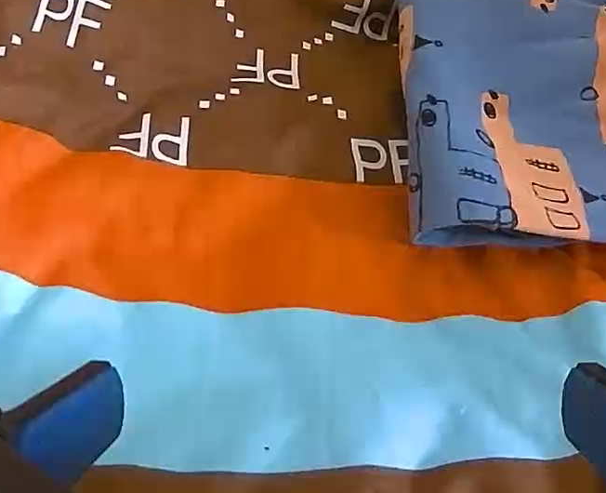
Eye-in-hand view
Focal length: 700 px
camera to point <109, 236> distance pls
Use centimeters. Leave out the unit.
24.7
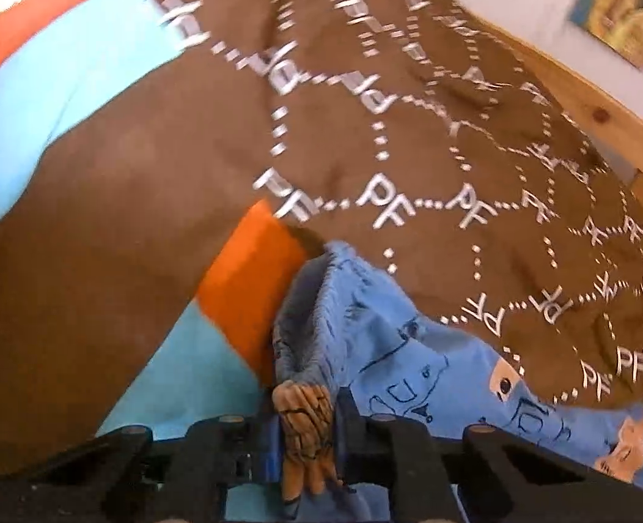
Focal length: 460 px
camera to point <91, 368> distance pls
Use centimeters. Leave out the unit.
11.3
